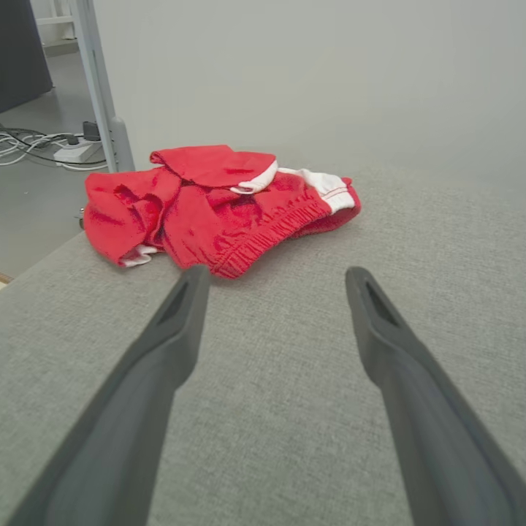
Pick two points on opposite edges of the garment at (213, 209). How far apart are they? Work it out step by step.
Physical size ≈ 21.6 cm
Opposite edges: (88, 196), (341, 224)
Size in the image = sqrt((341 - 88)^2 + (224 - 196)^2) = 255 px
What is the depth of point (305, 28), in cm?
64.1
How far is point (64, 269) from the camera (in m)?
0.267
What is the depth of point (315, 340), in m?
0.207
